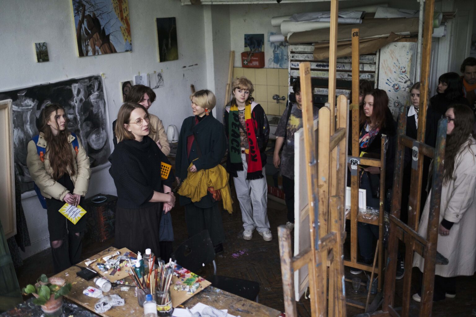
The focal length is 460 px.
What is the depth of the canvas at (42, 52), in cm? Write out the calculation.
Opposite edges: (40, 42), (43, 62)
Physical size ≈ 19.7 cm
Apparent size = √((43 − 40)² + (62 − 42)²) = 20 px
Depth = focal length × physical size / apparent size = 460 × 19.7 / 20 = 453.1 cm
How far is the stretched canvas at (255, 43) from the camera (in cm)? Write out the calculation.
Opposite edges: (244, 42), (264, 42)
Physical size ≈ 23.8 cm
Apparent size = 264 − 244 = 20 px
Depth = focal length × physical size / apparent size = 460 × 23.8 / 20 = 547.4 cm
